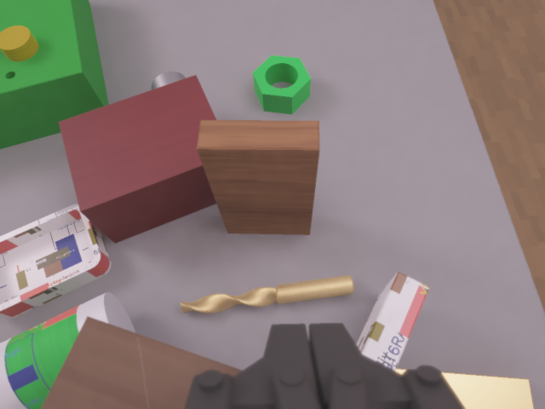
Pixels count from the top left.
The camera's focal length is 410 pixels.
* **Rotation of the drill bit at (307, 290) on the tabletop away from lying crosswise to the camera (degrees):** 7 degrees
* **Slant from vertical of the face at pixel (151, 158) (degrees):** 90 degrees
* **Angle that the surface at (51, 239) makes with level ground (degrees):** 0 degrees
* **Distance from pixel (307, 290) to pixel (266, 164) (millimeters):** 92 mm
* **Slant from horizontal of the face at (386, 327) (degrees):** 0 degrees
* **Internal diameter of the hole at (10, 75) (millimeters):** 7 mm
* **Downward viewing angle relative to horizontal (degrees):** 64 degrees
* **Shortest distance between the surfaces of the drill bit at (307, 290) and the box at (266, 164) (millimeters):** 32 mm
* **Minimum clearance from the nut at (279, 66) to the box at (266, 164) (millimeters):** 83 mm
